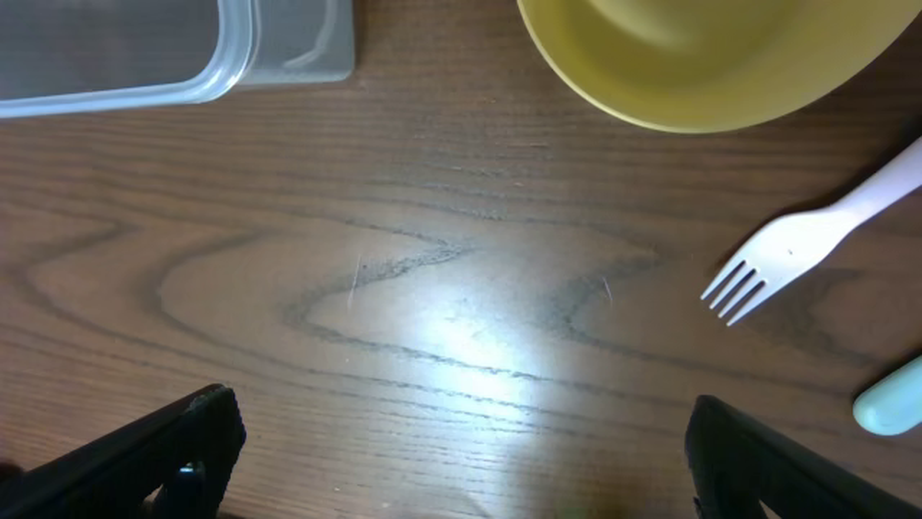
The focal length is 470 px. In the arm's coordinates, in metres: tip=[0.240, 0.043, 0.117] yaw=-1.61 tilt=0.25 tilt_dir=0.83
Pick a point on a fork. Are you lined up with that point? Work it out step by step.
Fork: pixel (798, 238)
Spot straight below the gripper: (511, 258)
Gap right in the image ≈ 0.115 m
Gap up in the image ≈ 0.018 m
Image right, in the arm's axes = (cos(yaw), sin(yaw)) = (cos(-1.61), sin(-1.61)) = (-0.039, -0.999)
Image up, in the arm's axes = (-sin(yaw), cos(yaw)) = (0.999, -0.039)
Move = gap right × image right + gap up × image up = 0.115 × (-0.039, -0.999) + 0.018 × (0.999, -0.039) = (0.013, -0.116) m
Goal = tip + move = (0.240, 0.043) + (0.013, -0.116) = (0.253, -0.073) m
Distance to move = √(0.013² + (-0.116)²) = 0.117 m
Lined up (within 0.02 m)? 0.117 ≥ 0.02, so no
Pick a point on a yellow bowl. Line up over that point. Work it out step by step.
Yellow bowl: pixel (689, 65)
Spot straight below the gripper: (511, 258)
Gap right in the image ≈ 0.067 m
Gap up in the image ≈ 0.084 m
Image right, in the arm's axes = (cos(yaw), sin(yaw)) = (cos(-1.61), sin(-1.61)) = (-0.039, -0.999)
Image up, in the arm's axes = (-sin(yaw), cos(yaw)) = (0.999, -0.039)
Move = gap right × image right + gap up × image up = 0.067 × (-0.039, -0.999) + 0.084 × (0.999, -0.039) = (0.081, -0.070) m
Goal = tip + move = (0.240, 0.043) + (0.081, -0.070) = (0.321, -0.027) m
Distance to move = √(0.081² + (-0.070)²) = 0.107 m
Lined up before moving (within 0.02 m)? 0.107 ≥ 0.02, so no
